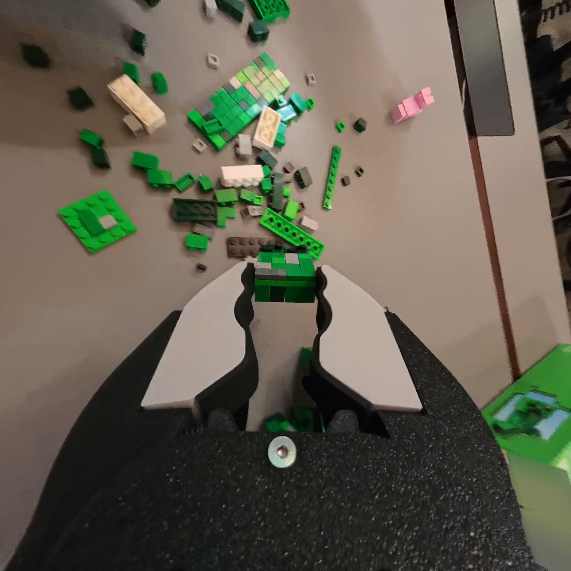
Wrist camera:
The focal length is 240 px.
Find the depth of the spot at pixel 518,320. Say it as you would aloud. Thirty-five centimetres
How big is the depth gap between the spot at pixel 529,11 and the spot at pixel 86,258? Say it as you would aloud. One hundred twenty centimetres
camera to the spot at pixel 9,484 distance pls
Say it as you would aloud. Fifteen centimetres
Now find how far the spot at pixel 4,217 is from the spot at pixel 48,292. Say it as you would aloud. Five centimetres
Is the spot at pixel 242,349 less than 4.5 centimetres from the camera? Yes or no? No
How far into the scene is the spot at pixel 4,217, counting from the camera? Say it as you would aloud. Fifteen centimetres
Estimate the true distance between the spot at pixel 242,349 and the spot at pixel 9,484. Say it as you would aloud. Twenty centimetres
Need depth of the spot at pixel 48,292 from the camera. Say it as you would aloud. Sixteen centimetres
